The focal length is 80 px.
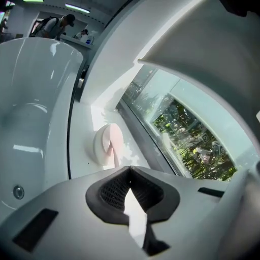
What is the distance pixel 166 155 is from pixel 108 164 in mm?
296

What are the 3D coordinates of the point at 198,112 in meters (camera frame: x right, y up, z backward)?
(0.429, 0.107, -0.383)

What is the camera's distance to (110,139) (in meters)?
0.222

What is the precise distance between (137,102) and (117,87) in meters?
0.367

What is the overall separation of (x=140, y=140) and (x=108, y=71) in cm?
35.2

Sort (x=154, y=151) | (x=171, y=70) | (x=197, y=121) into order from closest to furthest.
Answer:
1. (x=171, y=70)
2. (x=154, y=151)
3. (x=197, y=121)

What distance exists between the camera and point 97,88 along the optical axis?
32.9 cm

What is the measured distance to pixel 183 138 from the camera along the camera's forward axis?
0.512m

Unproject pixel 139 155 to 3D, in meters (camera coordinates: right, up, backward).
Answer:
(0.042, -0.115, -0.332)

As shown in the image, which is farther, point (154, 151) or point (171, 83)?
point (171, 83)

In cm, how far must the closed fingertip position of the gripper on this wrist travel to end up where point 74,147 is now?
18.8

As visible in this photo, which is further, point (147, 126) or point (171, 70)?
point (147, 126)

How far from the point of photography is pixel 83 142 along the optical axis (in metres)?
0.224

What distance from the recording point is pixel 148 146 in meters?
0.333

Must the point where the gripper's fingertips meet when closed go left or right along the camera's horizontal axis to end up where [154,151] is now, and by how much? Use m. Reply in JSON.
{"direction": "right", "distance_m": 0.102}

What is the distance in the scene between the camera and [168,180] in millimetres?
61

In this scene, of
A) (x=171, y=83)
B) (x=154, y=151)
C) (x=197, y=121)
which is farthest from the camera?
(x=171, y=83)

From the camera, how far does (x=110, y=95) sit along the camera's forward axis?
38.8 centimetres

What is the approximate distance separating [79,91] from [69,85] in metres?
0.266

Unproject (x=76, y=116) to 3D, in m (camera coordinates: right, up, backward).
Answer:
(-0.216, 0.055, -0.274)

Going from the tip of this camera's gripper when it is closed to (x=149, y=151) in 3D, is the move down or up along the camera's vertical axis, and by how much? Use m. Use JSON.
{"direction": "down", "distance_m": 0.044}

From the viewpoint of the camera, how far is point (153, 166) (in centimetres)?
29.9

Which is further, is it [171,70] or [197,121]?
[197,121]

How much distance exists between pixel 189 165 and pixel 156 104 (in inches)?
21.44

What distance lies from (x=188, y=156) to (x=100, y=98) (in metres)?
0.704

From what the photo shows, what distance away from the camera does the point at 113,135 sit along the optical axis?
9.26 inches

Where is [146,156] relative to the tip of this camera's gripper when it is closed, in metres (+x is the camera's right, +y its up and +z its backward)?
(0.066, -0.065, -0.221)
